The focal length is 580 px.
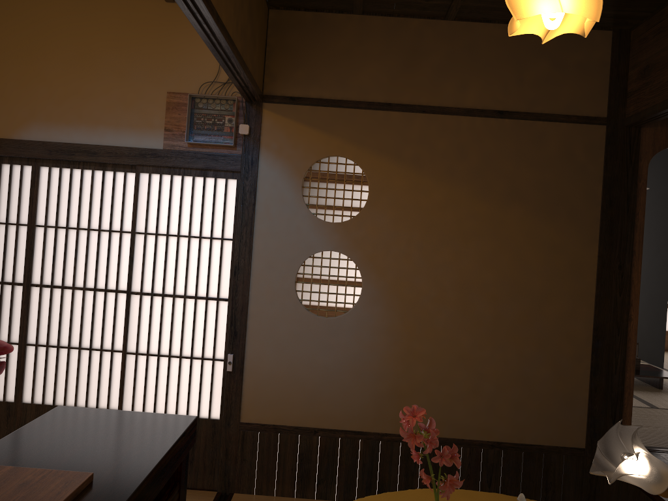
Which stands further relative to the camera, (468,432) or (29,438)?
(468,432)

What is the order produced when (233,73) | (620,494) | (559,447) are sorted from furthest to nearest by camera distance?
(559,447)
(620,494)
(233,73)

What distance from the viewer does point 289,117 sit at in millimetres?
3622

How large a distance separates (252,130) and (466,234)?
149 centimetres

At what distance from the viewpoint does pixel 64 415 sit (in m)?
1.92

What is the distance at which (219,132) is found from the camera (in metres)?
3.62

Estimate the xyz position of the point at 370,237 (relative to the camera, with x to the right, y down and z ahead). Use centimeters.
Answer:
(23, 3, 361)

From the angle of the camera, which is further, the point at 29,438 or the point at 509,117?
the point at 509,117

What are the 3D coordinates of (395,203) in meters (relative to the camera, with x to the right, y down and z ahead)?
(0.38, -0.19, 3.61)

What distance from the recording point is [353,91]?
362 centimetres

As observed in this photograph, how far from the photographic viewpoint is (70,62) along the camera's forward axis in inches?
144

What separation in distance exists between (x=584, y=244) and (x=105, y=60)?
126 inches

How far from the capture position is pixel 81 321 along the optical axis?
3.68 m

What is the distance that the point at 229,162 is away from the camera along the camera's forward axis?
3.62m

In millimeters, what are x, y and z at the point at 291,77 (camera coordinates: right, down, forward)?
(-264, -981, 3626)

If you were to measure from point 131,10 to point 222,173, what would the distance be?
118cm

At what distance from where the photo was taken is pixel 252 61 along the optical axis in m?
3.20

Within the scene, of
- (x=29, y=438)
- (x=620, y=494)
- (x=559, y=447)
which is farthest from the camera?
(x=559, y=447)

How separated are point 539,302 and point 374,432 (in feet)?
4.27

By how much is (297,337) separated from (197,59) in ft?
6.09

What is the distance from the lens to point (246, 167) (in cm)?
362

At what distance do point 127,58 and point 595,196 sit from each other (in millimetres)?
3049
